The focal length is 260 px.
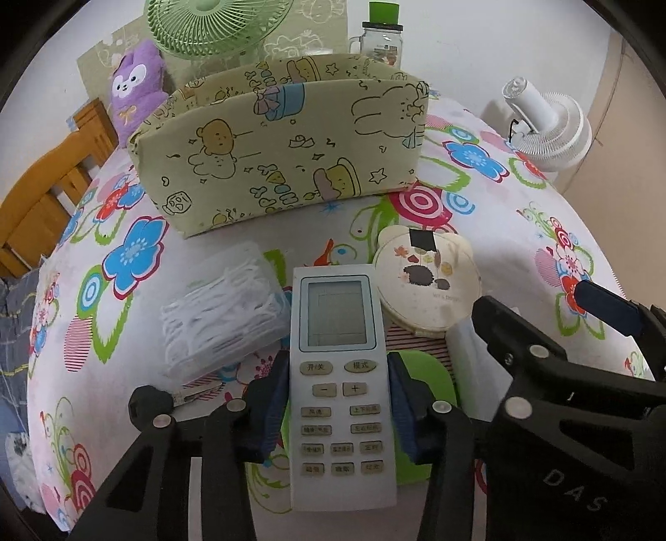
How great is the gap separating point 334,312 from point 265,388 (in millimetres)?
49

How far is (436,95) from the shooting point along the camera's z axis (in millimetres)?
352

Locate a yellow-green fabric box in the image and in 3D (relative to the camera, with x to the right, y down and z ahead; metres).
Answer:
(274, 166), at (-0.039, -0.078, 0.143)

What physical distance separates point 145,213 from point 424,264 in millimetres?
267

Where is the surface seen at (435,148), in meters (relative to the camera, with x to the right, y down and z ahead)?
(0.112, -0.161, 0.240)

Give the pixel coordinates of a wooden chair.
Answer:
(48, 184)

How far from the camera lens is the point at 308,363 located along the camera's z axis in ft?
0.352

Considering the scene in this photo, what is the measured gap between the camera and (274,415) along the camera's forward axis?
8.0 cm

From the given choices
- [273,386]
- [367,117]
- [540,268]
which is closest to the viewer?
[273,386]

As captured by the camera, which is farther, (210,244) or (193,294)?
(210,244)

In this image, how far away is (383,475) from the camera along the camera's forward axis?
0.270ft

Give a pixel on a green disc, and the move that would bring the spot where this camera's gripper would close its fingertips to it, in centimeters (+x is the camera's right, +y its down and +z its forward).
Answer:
(431, 368), offset (5.1, 0.6, -0.5)

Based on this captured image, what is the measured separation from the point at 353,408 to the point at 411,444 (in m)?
0.033

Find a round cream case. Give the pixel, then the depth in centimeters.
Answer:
(426, 283), 14.7 centimeters

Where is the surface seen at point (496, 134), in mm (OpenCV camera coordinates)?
(250, -244, 284)

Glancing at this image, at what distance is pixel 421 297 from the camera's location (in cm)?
14.3

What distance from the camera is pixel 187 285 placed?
16.0cm

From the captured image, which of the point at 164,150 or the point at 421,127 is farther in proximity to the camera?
the point at 421,127

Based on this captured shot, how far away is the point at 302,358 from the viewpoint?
4.28 inches

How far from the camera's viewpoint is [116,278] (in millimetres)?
166

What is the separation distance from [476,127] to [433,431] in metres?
0.410

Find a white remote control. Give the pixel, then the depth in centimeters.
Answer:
[339,374], 10.5 centimeters
